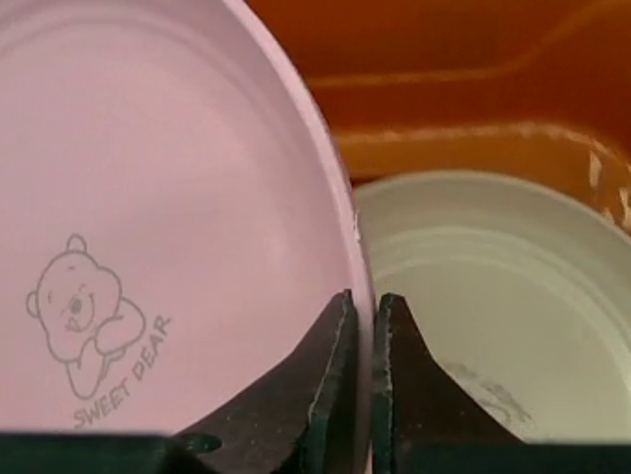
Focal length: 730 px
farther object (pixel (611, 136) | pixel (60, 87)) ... pixel (611, 136)
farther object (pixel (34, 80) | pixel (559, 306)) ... pixel (559, 306)
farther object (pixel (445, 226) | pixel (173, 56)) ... pixel (445, 226)
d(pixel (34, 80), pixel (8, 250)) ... 0.047 m
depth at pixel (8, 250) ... 0.207 m
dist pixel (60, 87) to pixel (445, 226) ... 0.161 m
